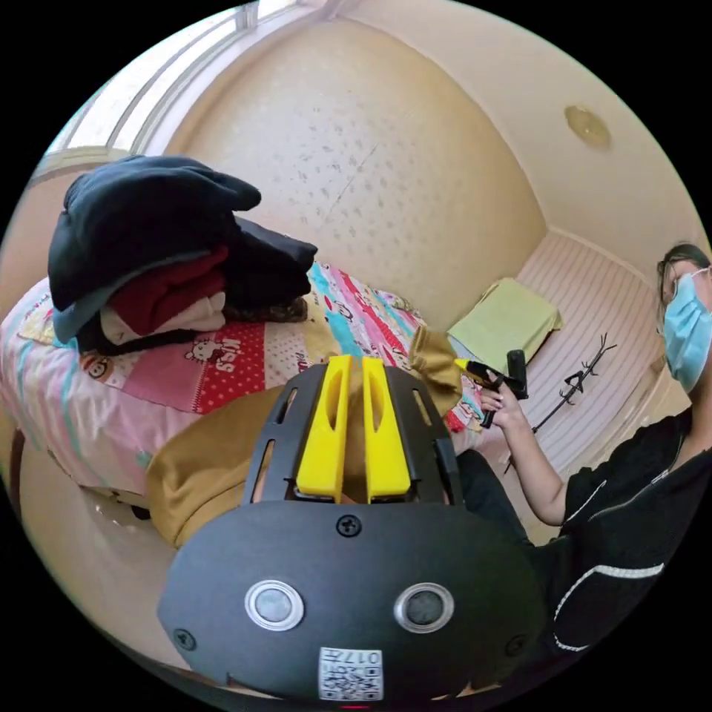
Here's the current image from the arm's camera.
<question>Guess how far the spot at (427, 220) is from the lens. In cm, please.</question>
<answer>189.2 cm</answer>
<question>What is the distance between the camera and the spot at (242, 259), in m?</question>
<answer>0.392 m</answer>
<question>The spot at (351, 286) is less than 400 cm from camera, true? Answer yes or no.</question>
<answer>yes</answer>
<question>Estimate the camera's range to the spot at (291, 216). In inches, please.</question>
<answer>61.1 in</answer>
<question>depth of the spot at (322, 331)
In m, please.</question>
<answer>0.762 m</answer>
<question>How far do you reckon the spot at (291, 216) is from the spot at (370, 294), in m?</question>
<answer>1.049 m</answer>
